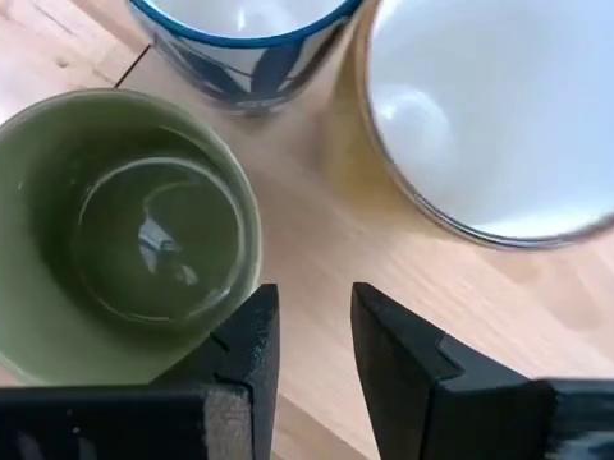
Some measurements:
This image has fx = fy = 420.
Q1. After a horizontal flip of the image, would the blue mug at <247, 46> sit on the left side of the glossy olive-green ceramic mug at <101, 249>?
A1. Yes

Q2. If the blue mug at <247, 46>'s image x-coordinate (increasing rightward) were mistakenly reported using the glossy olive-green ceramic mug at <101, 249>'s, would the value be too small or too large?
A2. Too small

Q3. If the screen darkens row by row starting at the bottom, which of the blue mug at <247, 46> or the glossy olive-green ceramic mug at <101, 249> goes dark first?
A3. The glossy olive-green ceramic mug

